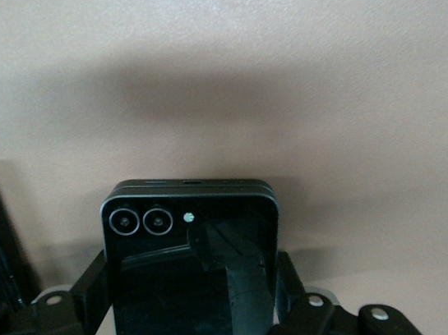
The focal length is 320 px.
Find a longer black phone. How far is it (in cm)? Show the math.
Location: (191, 243)
Opposite edges: (106, 257), (275, 257)
Size in pixels = 275 − 106 = 169 px
Real size ≈ 7.0 cm
Depth = focal length × real size / size in pixels = 320 × 7.0 / 169 = 13.3 cm
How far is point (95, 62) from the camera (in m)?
0.12
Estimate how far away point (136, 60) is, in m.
0.12
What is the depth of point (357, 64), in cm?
12.4
